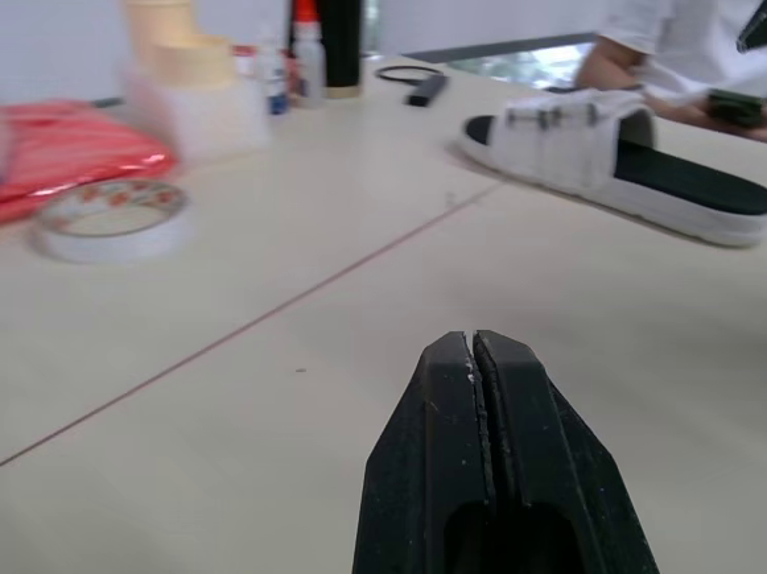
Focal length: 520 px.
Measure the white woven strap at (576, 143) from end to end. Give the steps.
Real span ≈ 13.5 cm
Endpoints: (489, 143), (652, 143)
Span in pixels = 652 - 489 = 163 px
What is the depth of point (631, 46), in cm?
90.6
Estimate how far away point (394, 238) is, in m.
0.323
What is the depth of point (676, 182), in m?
0.362
